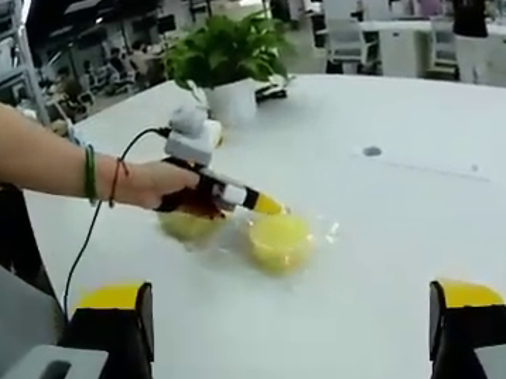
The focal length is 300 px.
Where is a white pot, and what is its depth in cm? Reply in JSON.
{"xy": [233, 102], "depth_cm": 82.4}
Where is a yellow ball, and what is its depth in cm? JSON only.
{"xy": [280, 238], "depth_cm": 36.5}
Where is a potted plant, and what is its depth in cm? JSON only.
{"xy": [226, 54], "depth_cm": 75.6}
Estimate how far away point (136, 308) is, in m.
0.080
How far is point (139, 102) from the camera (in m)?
1.507
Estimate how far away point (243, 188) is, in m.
0.403
